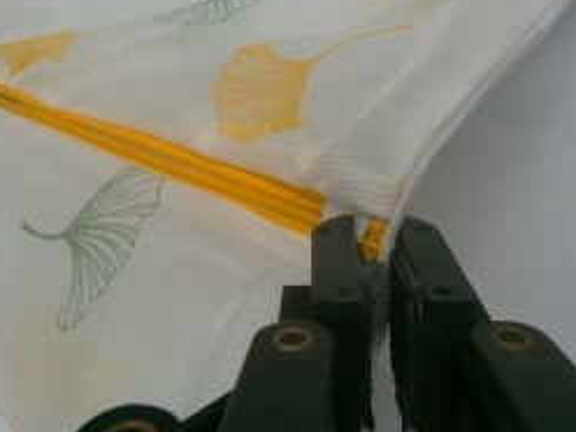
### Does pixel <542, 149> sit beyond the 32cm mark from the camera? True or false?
False

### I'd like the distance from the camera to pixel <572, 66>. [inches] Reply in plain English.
The distance from the camera to pixel <572, 66> is 6.4in.

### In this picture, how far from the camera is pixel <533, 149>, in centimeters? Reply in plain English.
The z-distance from the camera to pixel <533, 149> is 15.3cm.

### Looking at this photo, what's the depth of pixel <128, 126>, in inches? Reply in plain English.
Pixel <128, 126> appears at a camera distance of 8.0in.

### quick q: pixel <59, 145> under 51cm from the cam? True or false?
True

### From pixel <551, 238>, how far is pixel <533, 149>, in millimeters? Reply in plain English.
In the real scene, pixel <551, 238> and pixel <533, 149> are separated by 31mm, point to point.

